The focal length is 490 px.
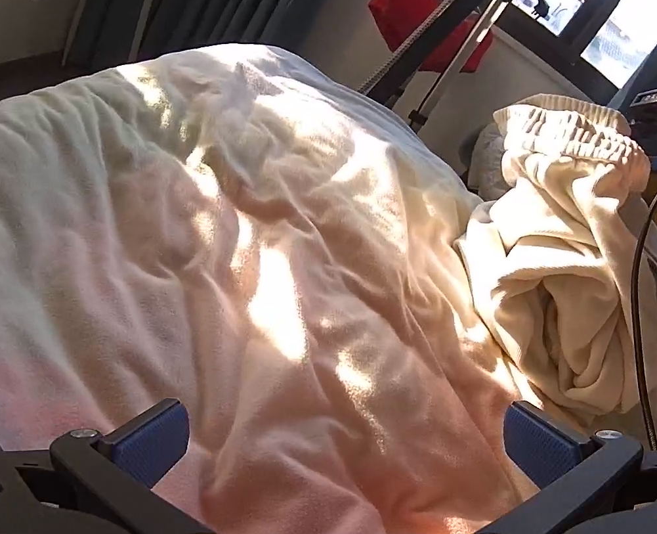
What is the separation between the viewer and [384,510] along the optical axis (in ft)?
0.73

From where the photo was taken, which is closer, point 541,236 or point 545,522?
point 545,522

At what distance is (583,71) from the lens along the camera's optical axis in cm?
144.7

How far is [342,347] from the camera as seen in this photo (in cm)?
27.2

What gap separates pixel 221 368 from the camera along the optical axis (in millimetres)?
224

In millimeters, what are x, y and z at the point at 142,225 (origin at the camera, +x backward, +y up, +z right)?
(-264, 24, -106)

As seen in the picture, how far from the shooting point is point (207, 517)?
0.17 metres

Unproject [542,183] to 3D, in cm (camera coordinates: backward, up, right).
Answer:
(-35.8, 6.7, 16.8)

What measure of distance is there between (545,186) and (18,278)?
1.170ft

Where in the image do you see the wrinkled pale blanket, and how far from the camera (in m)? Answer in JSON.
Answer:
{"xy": [146, 224], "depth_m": 0.266}

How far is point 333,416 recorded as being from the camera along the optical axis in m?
0.23

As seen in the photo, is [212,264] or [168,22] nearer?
[212,264]

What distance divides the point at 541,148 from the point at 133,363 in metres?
0.34

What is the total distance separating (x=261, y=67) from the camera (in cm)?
50.8

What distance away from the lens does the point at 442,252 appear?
435 mm

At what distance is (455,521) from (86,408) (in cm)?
19.4

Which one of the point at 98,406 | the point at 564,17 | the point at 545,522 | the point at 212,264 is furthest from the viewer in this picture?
the point at 564,17

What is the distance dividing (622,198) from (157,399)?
13.50 inches

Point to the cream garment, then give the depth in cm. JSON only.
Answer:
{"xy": [572, 257], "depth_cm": 35.0}
